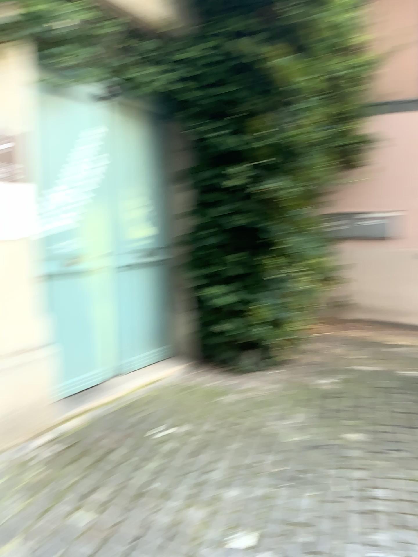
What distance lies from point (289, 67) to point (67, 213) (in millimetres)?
1925

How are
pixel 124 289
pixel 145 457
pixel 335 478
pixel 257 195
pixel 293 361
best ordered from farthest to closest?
pixel 293 361
pixel 257 195
pixel 124 289
pixel 145 457
pixel 335 478

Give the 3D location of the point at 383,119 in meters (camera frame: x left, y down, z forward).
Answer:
(-1.33, -1.16, 3.52)

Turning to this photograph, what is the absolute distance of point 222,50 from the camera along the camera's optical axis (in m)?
3.45

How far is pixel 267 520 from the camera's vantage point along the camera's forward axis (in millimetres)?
1903

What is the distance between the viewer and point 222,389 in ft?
11.1

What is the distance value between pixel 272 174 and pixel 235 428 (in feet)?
6.38

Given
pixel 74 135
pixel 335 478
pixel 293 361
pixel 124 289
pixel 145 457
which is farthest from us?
pixel 293 361

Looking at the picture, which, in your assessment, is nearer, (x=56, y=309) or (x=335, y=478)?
(x=335, y=478)

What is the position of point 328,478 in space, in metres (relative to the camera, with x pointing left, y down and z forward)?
(-0.59, 1.01, 2.26)

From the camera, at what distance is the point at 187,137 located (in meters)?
3.58

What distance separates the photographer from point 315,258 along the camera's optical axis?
3570 millimetres

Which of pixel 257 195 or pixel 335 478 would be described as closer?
pixel 335 478

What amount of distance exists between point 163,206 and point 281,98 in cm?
121

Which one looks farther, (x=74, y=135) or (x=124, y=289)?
(x=124, y=289)

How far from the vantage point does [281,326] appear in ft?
12.6

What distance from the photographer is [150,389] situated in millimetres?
3324

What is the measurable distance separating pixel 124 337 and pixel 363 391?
5.99 feet

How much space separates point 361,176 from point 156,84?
169 centimetres

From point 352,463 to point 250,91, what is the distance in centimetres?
265

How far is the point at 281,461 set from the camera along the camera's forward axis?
2.40m

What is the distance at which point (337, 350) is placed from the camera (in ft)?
14.6

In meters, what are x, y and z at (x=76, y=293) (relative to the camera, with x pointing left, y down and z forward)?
(0.94, 0.15, 3.30)
